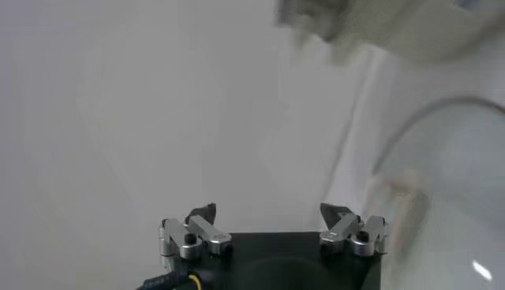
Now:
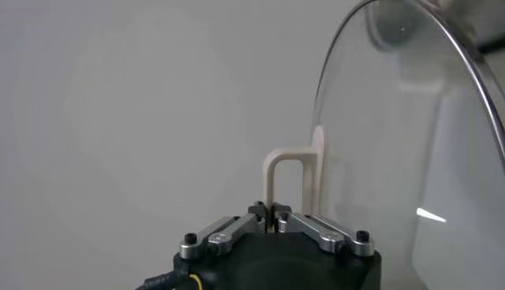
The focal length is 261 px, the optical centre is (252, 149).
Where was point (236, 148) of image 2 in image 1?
[188, 109]
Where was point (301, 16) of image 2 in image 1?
[262, 11]
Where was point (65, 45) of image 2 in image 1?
out of view
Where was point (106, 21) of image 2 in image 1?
out of view
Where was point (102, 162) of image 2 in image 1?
[69, 98]
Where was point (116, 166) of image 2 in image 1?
[81, 104]
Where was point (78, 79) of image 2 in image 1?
[64, 20]
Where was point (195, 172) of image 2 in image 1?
[149, 123]
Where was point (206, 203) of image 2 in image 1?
[153, 152]
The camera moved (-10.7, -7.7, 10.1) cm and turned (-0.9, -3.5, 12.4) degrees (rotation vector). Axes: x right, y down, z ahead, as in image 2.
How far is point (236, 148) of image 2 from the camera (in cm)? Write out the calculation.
Match in image 1: (188, 109)
Lens distortion: small
Corrected for the turn = (188, 109) rotated by (0.9, 3.5, -12.4) degrees = (197, 118)
Shift in x = 197 − 236 = -39 px
Pixels from centre = 197 − 252 = -55 px
Depth = (focal length × move right − pixels from centre × move ahead) ÷ shift = (261 × (-10.7) − (-55) × 10.1) ÷ (-39) = (-2792.7 − (-555.5)) ÷ (-39) = -2237.2 ÷ (-39) = 57.4 cm
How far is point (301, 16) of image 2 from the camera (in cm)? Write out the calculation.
Match in image 1: (262, 11)
Lens distortion: small
Corrected for the turn = (262, 11) rotated by (0.9, 3.5, -12.4) degrees = (247, 5)
Shift in x = 247 − 301 = -54 px
Pixels from centre = 247 − 252 = -5 px
Depth = (focal length × move right − pixels from centre × move ahead) ÷ shift = (261 × (-10.7) − (-5) × 10.1) ÷ (-54) = (-2792.7 − (-50.5)) ÷ (-54) = -2742.2 ÷ (-54) = 50.8 cm
